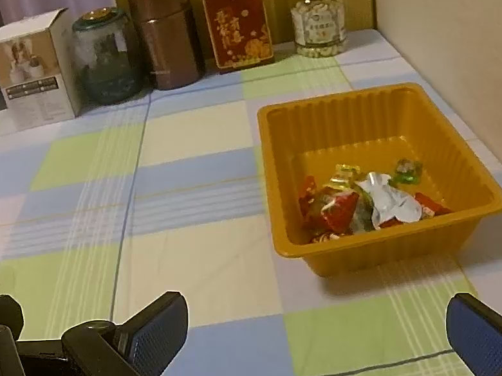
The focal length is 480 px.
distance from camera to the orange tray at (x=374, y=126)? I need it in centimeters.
That's 62.4 centimeters.
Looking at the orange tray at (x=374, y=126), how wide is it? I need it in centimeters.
Just about 21.6 centimeters.
